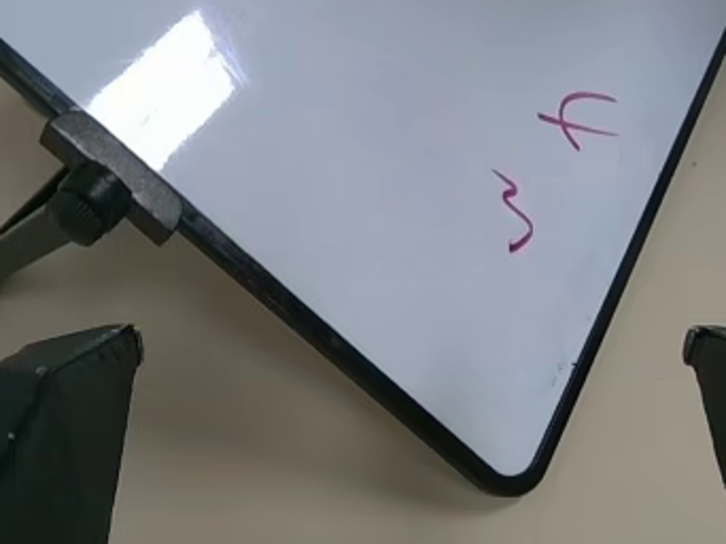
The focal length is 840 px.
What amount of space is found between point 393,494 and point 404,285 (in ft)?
0.17

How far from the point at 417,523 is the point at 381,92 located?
0.11 m

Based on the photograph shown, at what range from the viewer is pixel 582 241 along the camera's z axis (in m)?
0.23

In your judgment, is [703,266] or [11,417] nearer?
[11,417]

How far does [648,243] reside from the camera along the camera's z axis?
9.74 inches

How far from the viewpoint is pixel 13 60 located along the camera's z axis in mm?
166

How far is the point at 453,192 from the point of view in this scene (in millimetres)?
215

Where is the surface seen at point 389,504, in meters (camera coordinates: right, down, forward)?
(0.006, 0.056, 0.200)

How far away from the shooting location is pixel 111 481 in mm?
92

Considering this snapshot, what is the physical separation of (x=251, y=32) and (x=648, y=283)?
5.09 inches

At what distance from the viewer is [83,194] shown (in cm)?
16.2

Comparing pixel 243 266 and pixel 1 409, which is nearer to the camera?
pixel 1 409

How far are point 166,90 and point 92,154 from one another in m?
0.03

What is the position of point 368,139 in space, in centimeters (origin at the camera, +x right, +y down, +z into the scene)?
(0.1, -3.2, 20.6)

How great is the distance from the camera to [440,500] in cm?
20.0

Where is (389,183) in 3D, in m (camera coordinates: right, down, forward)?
(0.006, -0.021, 0.205)

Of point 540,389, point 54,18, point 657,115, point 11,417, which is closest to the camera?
point 11,417

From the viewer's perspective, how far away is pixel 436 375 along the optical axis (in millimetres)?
195

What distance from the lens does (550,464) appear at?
20.5cm

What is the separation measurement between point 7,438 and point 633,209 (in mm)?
210

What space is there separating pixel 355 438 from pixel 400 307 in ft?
0.13

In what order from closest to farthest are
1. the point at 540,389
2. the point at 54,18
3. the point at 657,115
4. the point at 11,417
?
1. the point at 11,417
2. the point at 54,18
3. the point at 540,389
4. the point at 657,115

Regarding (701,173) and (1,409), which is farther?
(701,173)
